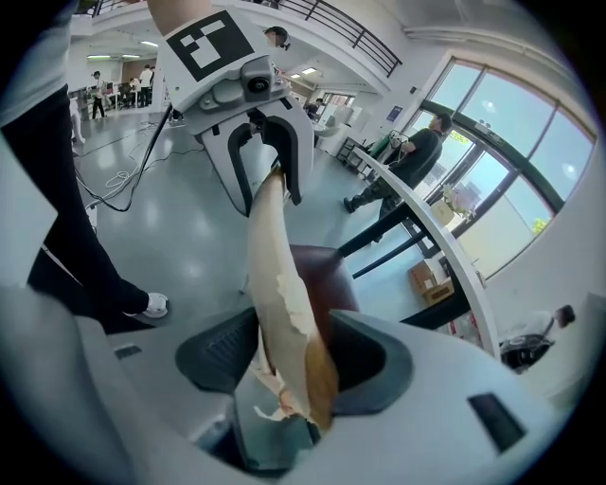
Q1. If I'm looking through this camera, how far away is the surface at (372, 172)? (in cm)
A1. 347.6

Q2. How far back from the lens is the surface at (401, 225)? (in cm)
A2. 276.9

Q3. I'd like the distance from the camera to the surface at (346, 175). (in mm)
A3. 3060

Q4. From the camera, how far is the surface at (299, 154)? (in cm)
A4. 13.0

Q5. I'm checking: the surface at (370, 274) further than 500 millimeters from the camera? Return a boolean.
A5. true

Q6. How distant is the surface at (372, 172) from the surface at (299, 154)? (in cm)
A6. 432.4

